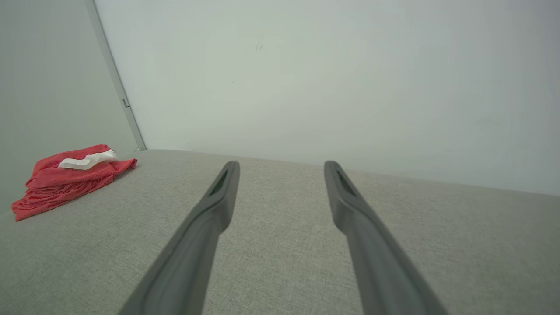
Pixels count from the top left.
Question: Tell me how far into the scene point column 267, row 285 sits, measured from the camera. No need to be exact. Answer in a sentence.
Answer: Its depth is about 21cm.

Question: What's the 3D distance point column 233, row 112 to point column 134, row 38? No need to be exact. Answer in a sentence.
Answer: I get 47cm.

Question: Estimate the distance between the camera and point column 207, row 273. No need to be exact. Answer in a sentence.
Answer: The camera is 7cm from point column 207, row 273.

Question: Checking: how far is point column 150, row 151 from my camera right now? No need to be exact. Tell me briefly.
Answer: About 64cm.

